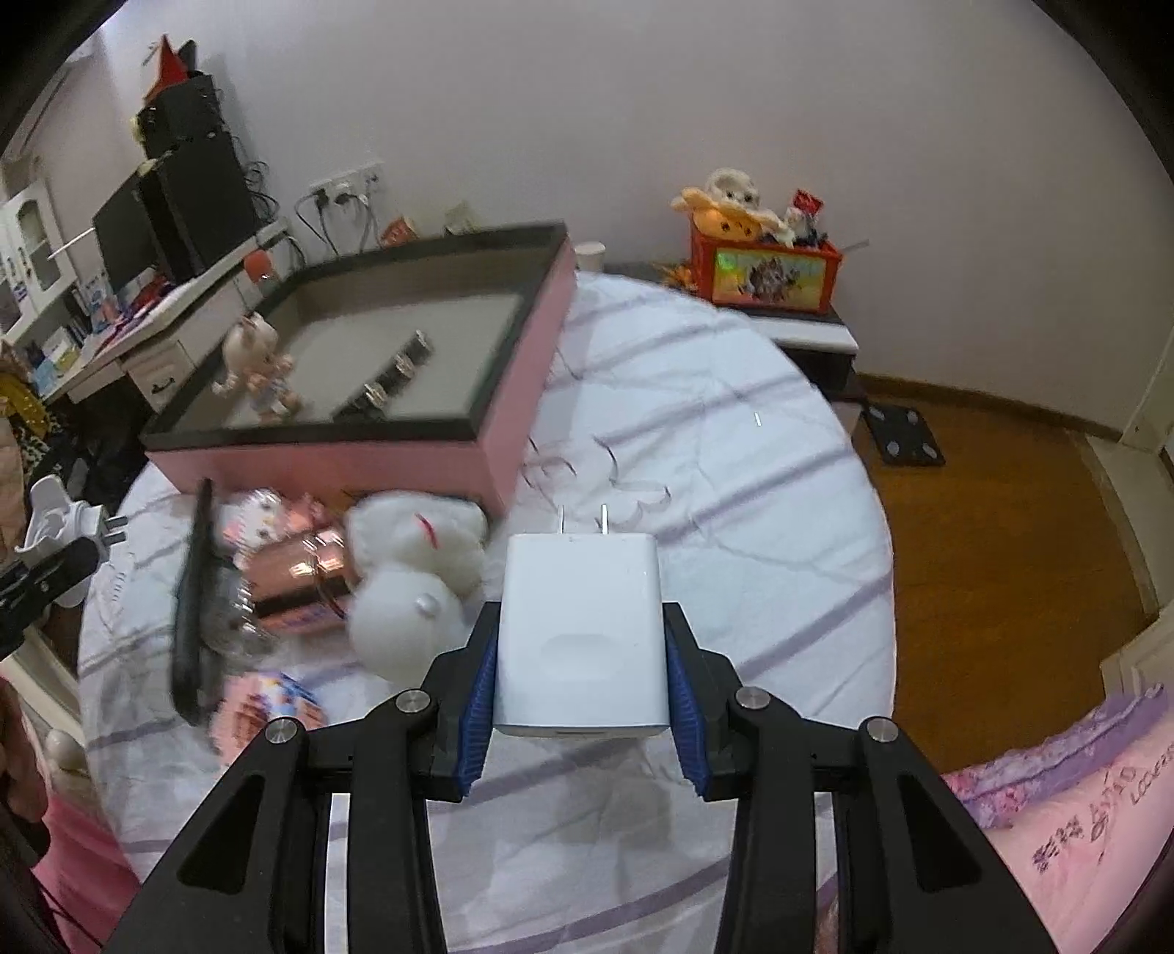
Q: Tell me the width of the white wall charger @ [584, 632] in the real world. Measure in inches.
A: That'd be about 1.5 in.
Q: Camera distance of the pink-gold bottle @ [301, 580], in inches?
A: 6.1 in from the camera.
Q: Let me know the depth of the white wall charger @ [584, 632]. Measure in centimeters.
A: Somewhere near 10.1 cm.
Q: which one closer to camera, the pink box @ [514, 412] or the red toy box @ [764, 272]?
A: I'd say the pink box.
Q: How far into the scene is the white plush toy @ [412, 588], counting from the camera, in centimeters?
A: Its depth is about 14.4 cm.
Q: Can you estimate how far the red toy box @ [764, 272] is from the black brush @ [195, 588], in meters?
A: About 1.042 m apart.
